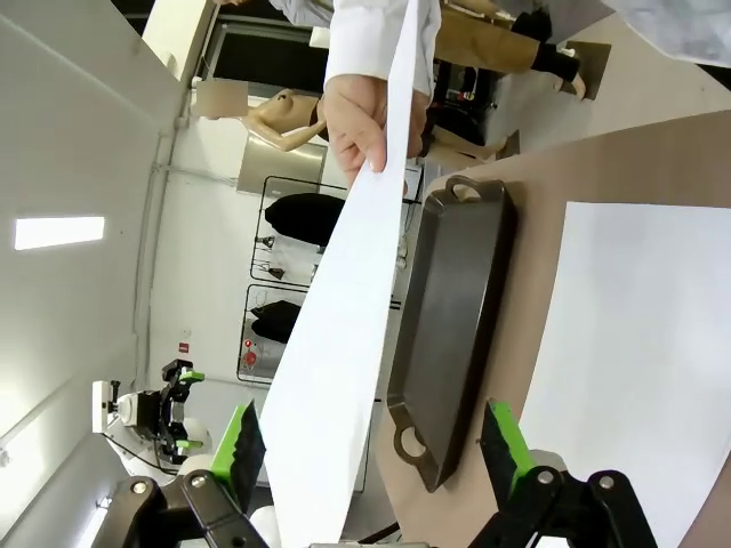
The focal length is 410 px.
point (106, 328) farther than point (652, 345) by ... 9.8 ft
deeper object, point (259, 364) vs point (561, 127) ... point (259, 364)
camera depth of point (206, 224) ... 13.7 ft
